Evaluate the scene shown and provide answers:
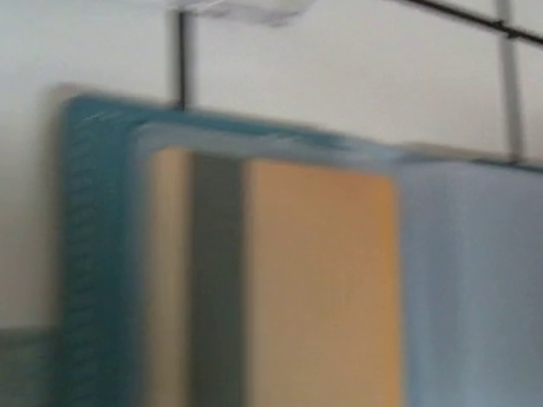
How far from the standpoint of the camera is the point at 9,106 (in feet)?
0.406

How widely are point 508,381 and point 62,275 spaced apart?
0.341ft

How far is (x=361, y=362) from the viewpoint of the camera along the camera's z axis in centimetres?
13.6

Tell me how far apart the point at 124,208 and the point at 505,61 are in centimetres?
12.4

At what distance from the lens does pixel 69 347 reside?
0.383ft

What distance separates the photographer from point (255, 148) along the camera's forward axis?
0.451ft

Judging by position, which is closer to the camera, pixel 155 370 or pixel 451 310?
pixel 155 370

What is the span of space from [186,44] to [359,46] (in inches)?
1.77

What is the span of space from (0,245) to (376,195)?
75 mm

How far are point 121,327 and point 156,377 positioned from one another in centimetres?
1.1

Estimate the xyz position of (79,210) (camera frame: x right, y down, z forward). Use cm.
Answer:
(-3.3, 0.1, 12.2)

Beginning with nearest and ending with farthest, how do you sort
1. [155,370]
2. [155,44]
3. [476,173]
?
[155,370] → [155,44] → [476,173]

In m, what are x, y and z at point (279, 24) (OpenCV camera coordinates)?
(0.002, -0.040, 0.154)

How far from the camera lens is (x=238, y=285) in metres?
0.128

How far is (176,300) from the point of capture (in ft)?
0.401

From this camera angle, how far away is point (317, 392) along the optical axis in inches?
5.13

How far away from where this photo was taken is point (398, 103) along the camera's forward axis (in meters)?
0.167

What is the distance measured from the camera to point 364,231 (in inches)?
5.65

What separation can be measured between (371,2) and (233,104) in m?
0.051

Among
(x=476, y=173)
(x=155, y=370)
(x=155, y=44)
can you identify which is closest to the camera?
(x=155, y=370)

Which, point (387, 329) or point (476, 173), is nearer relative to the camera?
point (387, 329)

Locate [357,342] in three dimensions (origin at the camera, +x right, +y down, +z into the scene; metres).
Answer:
(0.018, 0.029, 0.137)
